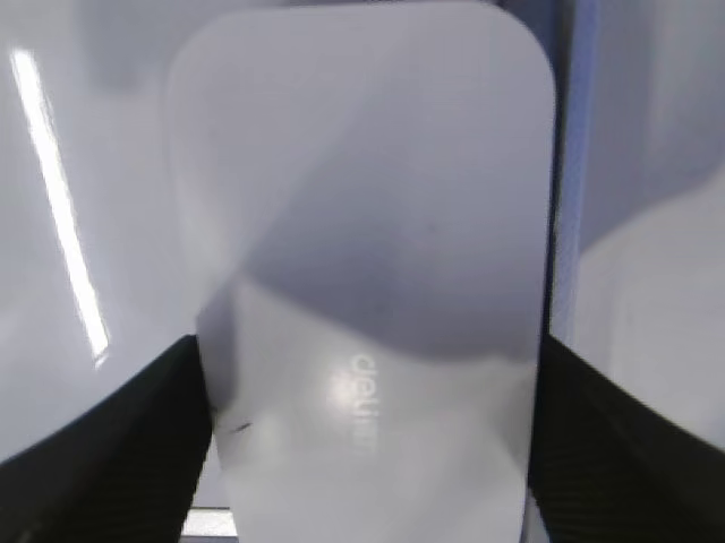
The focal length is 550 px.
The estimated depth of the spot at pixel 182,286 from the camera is 139 mm.
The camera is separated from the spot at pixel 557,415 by 96 mm.
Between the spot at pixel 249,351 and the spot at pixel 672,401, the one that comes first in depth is the spot at pixel 249,351.
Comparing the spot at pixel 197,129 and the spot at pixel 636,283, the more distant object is the spot at pixel 636,283.
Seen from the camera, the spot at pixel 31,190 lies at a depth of 132 mm.
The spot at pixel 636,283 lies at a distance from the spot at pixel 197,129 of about 108 mm.
